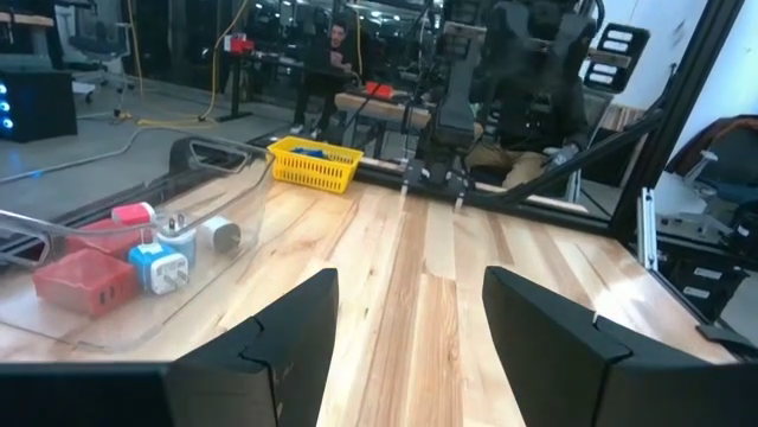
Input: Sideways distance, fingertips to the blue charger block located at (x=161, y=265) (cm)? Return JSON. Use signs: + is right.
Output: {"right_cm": -20.5}
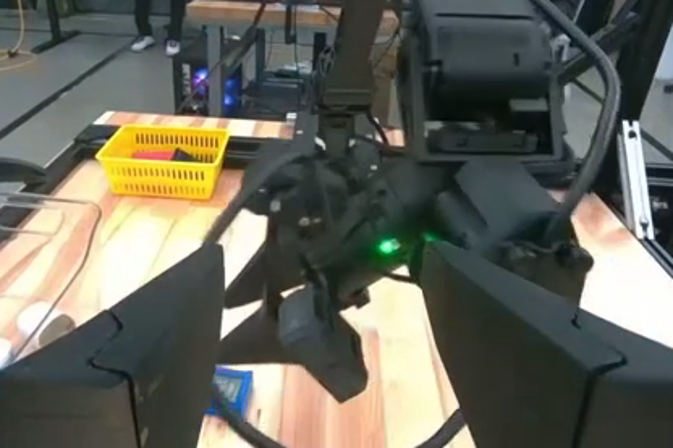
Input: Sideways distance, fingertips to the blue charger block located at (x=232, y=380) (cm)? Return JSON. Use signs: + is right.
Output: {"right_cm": -5.2}
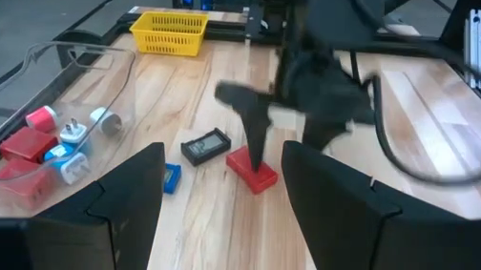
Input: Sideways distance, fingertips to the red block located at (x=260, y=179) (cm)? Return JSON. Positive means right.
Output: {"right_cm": 6.3}
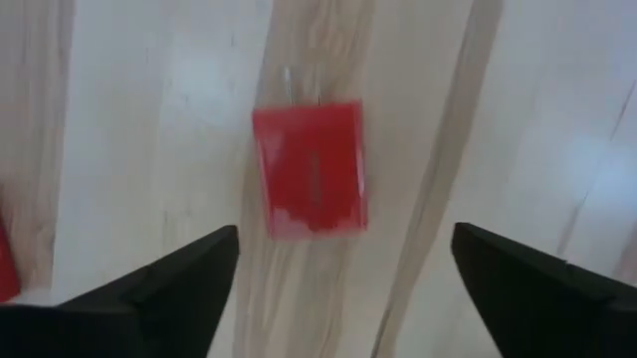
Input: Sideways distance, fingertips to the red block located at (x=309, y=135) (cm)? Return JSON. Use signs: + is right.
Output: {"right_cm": -1.5}
